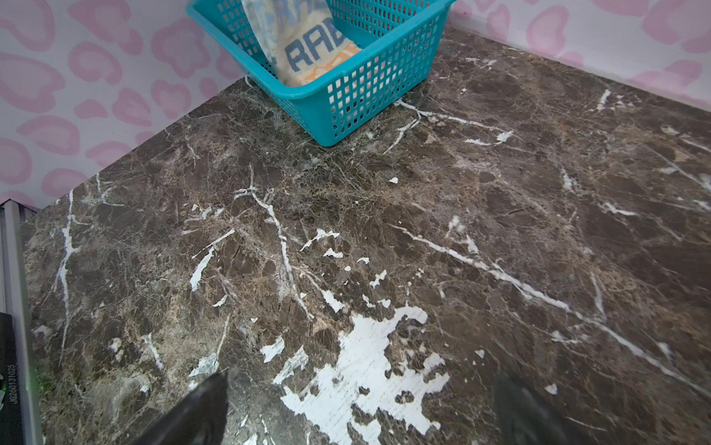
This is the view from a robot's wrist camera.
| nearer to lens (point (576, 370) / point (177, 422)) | Point (177, 422) |
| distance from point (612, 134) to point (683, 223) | 4.4 inches |
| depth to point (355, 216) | 12.2 inches |
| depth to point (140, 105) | 19.2 inches |
